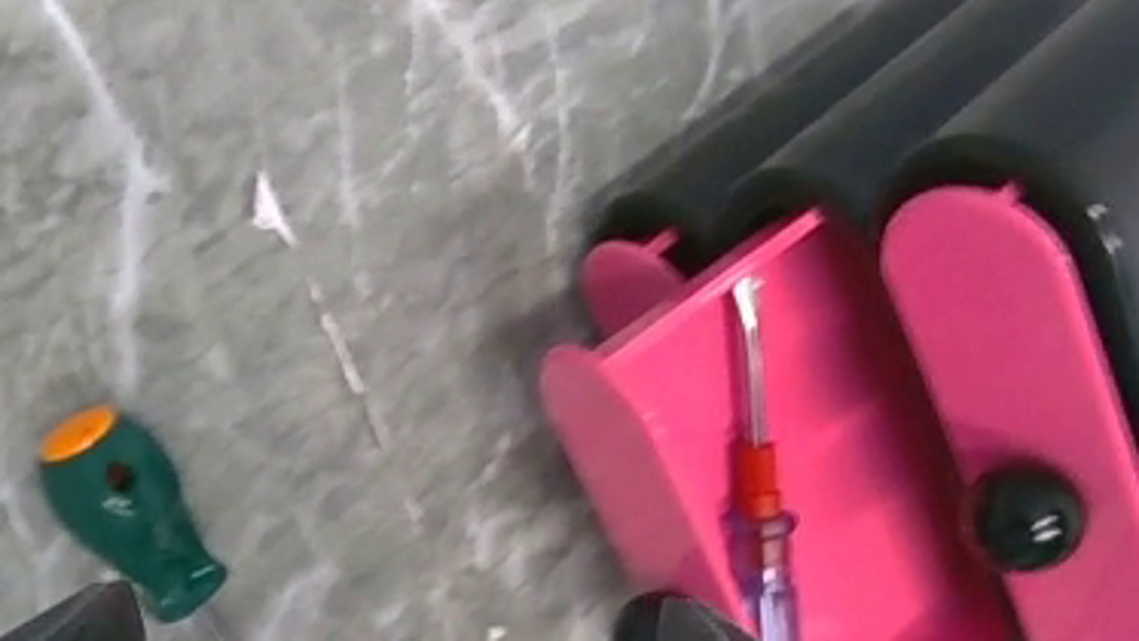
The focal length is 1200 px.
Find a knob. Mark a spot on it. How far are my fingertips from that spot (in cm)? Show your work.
Where the fingertips would meet: at (397, 623), depth ≈ 14.9 cm
Knob: at (1030, 517), depth ≈ 30.5 cm
Forward = object depth − fingertip depth = 30.5 − 14.9 = 15.6 cm
Right of the fingertips ≈ 15.6 cm
Down from the fingertips ≈ -0.8 cm
Total distance = √(forward² + right² + down²) = √(15.6² + 15.6² + (-0.8)²) = 22.1 cm
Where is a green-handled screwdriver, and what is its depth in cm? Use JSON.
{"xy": [114, 489], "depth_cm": 30.7}
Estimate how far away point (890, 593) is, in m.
0.406
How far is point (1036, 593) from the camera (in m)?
0.346
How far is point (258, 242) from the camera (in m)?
0.355
